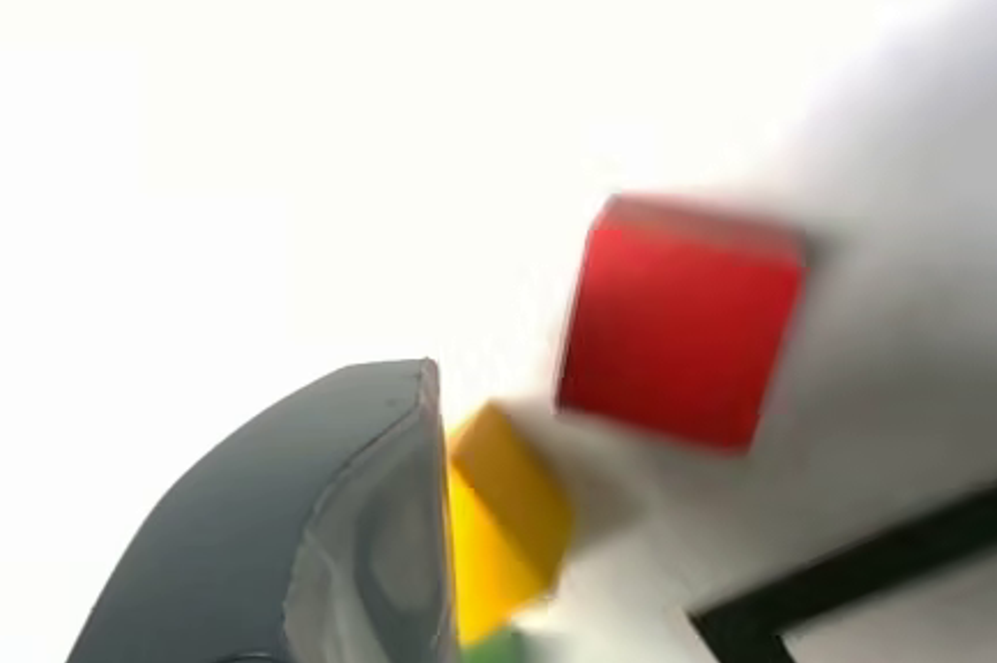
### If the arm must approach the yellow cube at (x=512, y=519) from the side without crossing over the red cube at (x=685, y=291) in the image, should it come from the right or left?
left

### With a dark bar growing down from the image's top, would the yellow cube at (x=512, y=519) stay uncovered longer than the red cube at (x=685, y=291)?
yes

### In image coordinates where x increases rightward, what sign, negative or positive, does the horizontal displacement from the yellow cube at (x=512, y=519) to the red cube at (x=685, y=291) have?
positive

